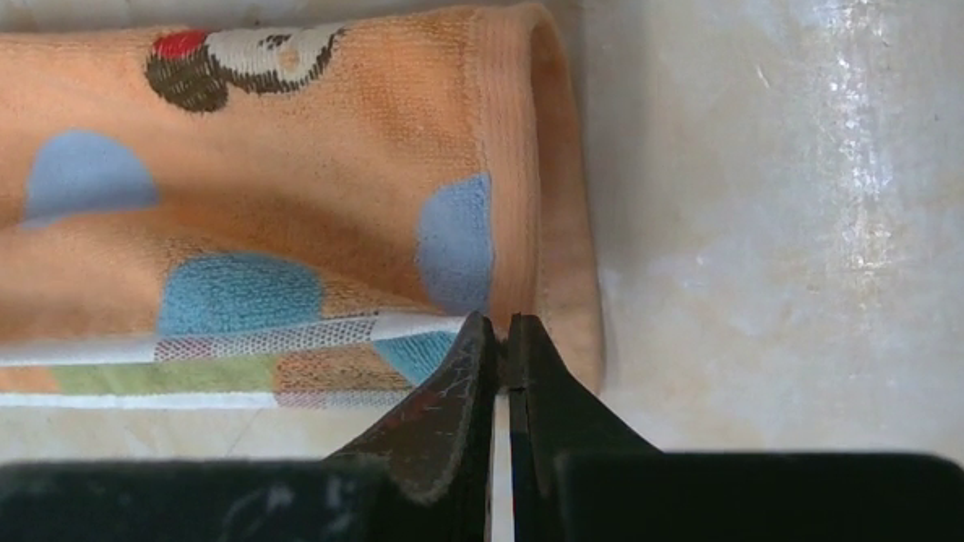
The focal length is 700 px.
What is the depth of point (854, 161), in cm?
17.0
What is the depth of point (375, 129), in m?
0.18
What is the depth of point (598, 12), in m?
0.17
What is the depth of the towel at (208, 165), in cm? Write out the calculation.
Physical size ~ 11.5 cm
Edge pixels: (200, 29), (223, 406)
Size in pixels = sqrt((223 - 200)**2 + (406 - 29)**2) = 378 px
Distance from the camera = focal length * physical size / size in pixels = 700 * 11.5 / 378 = 21.3 cm
